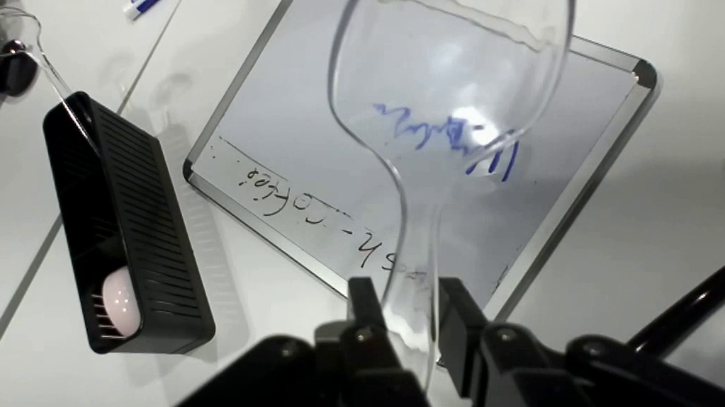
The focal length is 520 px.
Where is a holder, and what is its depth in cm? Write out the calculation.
Pixel: (123, 225)
Edges: (66, 236), (180, 211)
Apparent span = √((180 − 66)² + (236 − 211)²) = 117 px
Actual span ≈ 11.2 cm
Distance from the camera = focal length × actual span ÷ apparent span = 520 × 11.2 ÷ 117 = 49.8 cm
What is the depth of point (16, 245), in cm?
65.6
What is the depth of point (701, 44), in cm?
37.8
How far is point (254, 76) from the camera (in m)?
0.55
